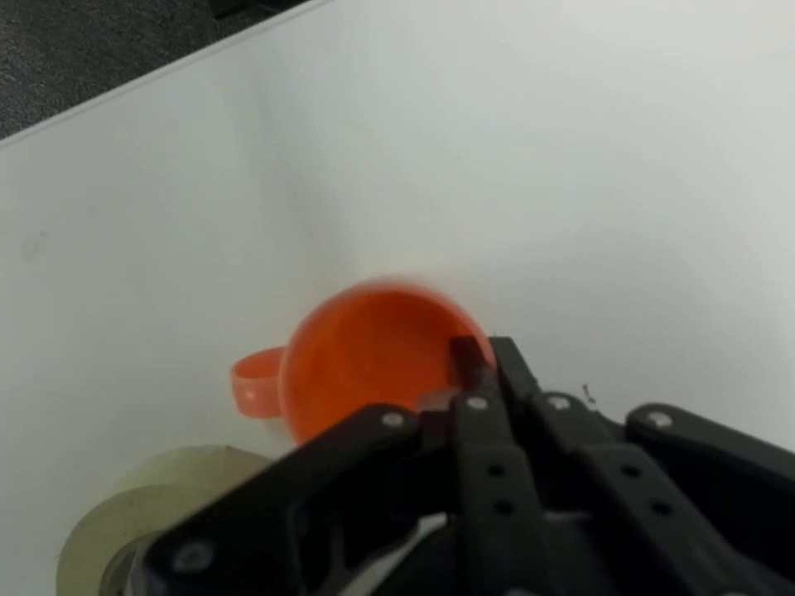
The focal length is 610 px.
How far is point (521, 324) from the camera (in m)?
0.186
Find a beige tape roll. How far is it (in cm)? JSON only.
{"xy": [124, 513], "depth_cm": 20.3}
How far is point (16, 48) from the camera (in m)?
1.012
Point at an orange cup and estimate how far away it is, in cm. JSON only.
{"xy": [364, 355], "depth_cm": 18.8}
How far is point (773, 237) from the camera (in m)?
0.167
